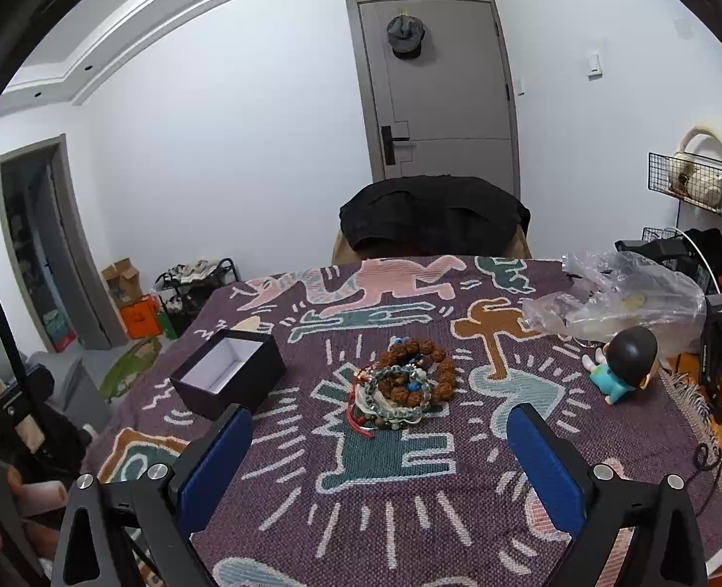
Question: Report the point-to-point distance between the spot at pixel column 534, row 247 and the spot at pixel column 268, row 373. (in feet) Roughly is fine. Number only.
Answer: 5

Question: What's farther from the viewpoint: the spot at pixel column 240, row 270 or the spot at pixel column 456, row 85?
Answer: spot at pixel column 240, row 270

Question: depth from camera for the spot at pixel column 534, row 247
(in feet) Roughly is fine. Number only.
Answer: 5

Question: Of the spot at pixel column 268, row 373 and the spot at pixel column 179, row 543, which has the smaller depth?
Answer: spot at pixel column 179, row 543

